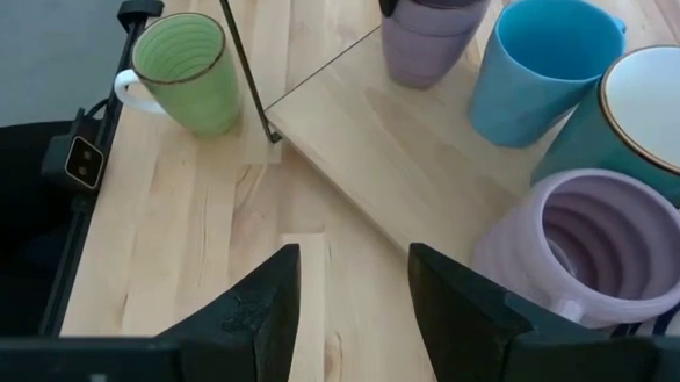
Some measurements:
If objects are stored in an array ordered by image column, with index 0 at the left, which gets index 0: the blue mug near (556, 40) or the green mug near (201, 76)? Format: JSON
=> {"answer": "the green mug"}
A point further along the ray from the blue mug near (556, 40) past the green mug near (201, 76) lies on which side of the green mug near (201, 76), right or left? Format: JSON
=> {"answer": "left"}
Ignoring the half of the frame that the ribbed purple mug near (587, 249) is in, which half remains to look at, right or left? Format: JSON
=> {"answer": "left"}
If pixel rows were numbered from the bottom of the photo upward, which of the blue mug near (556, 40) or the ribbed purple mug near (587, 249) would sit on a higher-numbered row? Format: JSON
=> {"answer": "the blue mug"}
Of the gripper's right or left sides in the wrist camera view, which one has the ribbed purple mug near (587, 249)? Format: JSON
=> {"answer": "right"}
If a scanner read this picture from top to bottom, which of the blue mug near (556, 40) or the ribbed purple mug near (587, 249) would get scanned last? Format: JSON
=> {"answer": "the ribbed purple mug"}
